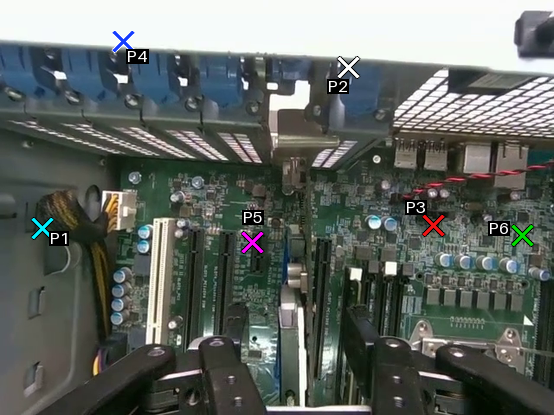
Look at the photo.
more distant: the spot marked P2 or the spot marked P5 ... the spot marked P5
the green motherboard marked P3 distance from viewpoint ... 218 millimetres
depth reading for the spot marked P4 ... 71 millimetres
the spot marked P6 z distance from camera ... 216 millimetres
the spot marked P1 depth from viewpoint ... 167 millimetres
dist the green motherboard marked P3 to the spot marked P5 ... 117 millimetres
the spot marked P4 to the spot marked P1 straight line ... 135 millimetres
